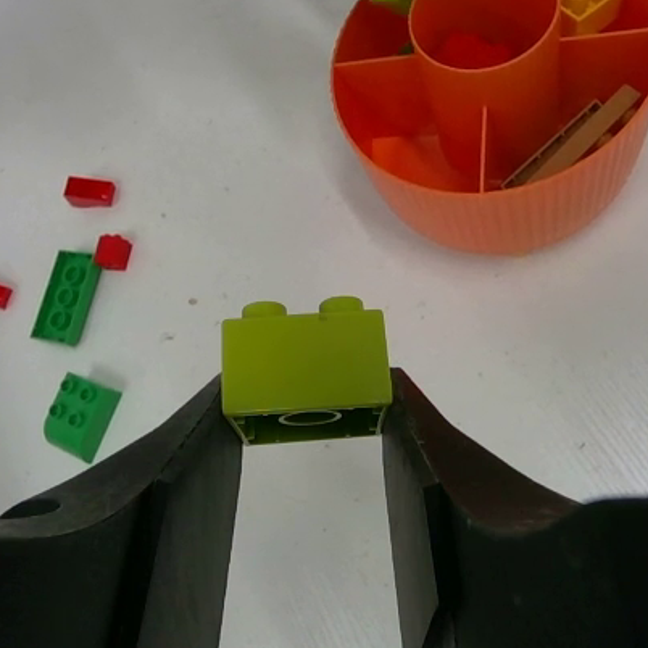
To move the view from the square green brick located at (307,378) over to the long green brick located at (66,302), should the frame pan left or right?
Left.
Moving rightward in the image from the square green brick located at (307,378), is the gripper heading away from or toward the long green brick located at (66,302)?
Away from.
